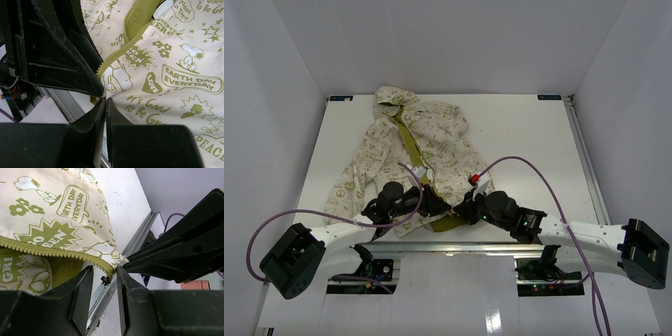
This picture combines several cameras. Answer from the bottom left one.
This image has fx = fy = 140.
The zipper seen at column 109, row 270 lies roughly 0.6 inches from the fingertips.
